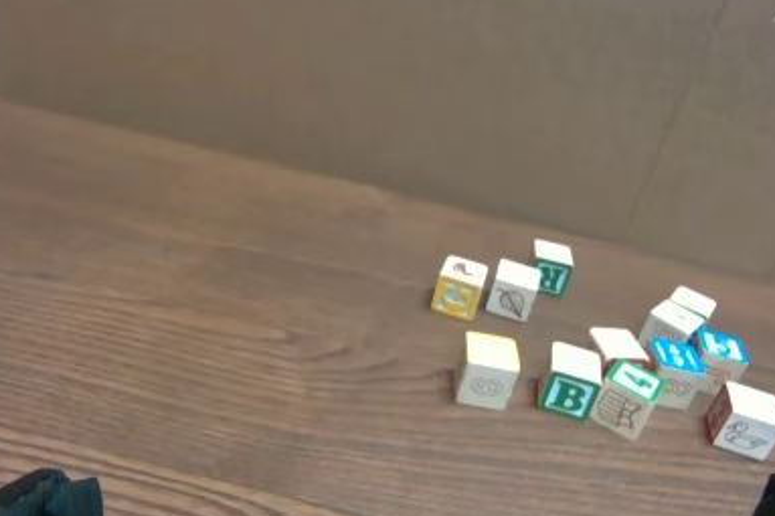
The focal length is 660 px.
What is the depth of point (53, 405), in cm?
31.8
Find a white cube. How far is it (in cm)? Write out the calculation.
Pixel: (743, 419)
Edge pixels: (735, 450), (756, 389)
Size in pixels = √((756 − 735)² + (450 − 389)²) = 65 px
Actual size ≈ 3.9 cm
Depth = focal length × actual size ÷ size in pixels = 660 × 3.9 ÷ 65 = 39.6 cm
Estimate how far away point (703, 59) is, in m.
0.55
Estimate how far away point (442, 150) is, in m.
0.62
